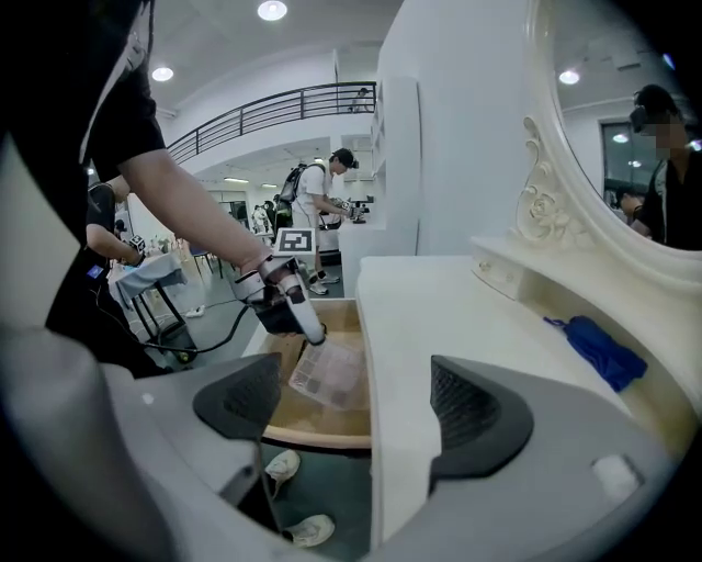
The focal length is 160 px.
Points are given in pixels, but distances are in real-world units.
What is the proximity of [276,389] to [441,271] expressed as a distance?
43.5 centimetres

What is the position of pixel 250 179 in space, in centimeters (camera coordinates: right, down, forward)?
(-284.2, -263.4, 370.2)

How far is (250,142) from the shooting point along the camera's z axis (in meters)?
2.652

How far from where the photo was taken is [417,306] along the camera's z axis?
10.89 inches

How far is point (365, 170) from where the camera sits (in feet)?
11.967

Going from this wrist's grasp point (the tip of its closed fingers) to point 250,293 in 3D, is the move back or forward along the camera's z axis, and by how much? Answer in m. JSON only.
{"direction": "forward", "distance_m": 0.113}

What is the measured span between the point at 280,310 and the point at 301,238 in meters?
0.118

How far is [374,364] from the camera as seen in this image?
0.577 feet

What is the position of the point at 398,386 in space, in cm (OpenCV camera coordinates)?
(4.6, 11.5, 14.8)

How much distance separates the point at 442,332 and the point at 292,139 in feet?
13.251

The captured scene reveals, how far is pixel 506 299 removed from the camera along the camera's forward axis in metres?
0.265

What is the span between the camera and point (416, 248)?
1219 millimetres

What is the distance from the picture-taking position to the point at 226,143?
259.7 cm

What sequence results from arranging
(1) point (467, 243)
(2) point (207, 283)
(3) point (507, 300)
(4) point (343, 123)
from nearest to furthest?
(3) point (507, 300), (1) point (467, 243), (2) point (207, 283), (4) point (343, 123)

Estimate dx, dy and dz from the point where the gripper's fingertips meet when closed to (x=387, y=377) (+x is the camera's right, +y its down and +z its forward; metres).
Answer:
(0.043, 0.057, 0.054)

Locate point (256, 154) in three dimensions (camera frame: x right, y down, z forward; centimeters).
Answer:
(-221.9, -274.1, 289.5)

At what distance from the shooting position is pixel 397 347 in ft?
0.650

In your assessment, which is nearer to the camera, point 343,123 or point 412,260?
point 412,260

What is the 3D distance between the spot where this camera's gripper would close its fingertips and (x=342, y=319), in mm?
339

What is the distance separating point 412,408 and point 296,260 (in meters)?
0.231

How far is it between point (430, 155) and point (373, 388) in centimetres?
116.9

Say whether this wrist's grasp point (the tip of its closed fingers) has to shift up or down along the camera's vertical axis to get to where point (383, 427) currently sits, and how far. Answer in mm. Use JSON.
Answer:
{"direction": "down", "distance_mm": 79}

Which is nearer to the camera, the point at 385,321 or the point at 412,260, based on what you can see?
the point at 385,321

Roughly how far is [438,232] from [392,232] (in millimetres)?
377

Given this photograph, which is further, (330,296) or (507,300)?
(330,296)

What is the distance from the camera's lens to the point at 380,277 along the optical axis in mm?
394

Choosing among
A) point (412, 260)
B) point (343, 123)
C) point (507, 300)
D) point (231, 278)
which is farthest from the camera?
point (343, 123)
